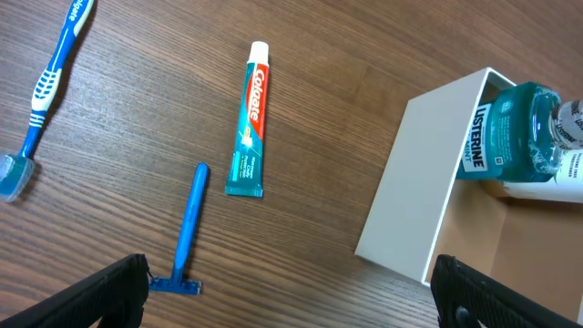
- Must the jaws be moved left so they line up with the toothpaste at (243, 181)? Write 1 for yes and 0 for no.
- 1
